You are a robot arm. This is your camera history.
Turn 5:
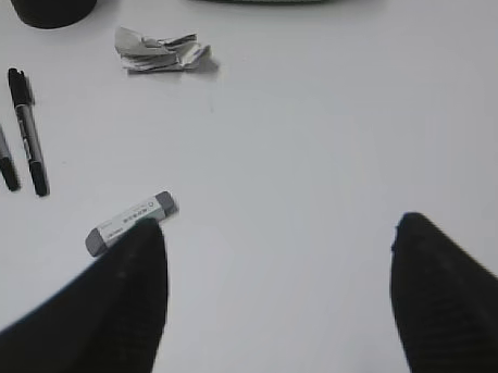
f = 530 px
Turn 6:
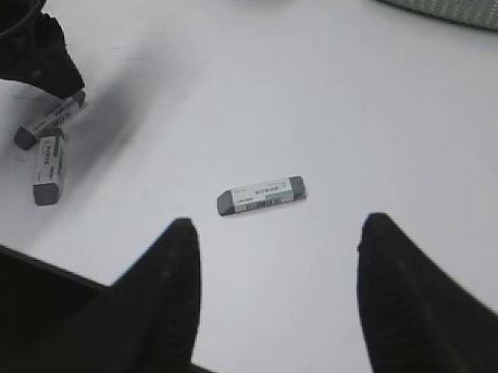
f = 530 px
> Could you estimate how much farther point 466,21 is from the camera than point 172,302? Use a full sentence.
From the viewpoint, point 466,21 is farther than point 172,302 by approximately 37.7cm.
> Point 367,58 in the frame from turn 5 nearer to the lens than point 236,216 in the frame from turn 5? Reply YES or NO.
NO
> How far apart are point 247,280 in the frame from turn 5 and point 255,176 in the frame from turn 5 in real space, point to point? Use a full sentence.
Taking depth into account, point 247,280 in the frame from turn 5 and point 255,176 in the frame from turn 5 are 8.1cm apart.
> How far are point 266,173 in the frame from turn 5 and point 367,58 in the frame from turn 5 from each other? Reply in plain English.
Straight-line distance, point 266,173 in the frame from turn 5 to point 367,58 in the frame from turn 5: 15.2cm.
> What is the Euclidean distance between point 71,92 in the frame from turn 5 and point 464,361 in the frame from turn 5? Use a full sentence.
The straight-line distance between point 71,92 in the frame from turn 5 and point 464,361 in the frame from turn 5 is 43.0cm.
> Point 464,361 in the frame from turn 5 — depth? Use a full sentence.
The camera sees point 464,361 in the frame from turn 5 at a depth of 8.2cm.
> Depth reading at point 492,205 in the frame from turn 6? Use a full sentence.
The estimated depth of point 492,205 in the frame from turn 6 from the camera is 37.7cm.
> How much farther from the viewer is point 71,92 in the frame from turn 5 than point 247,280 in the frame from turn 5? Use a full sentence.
Subtracting the depth of point 247,280 in the frame from turn 5 from that of point 71,92 in the frame from turn 5 gives 9.9cm.
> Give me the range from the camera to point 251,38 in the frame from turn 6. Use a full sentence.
The range from the camera to point 251,38 in the frame from turn 6 is 48.0cm.
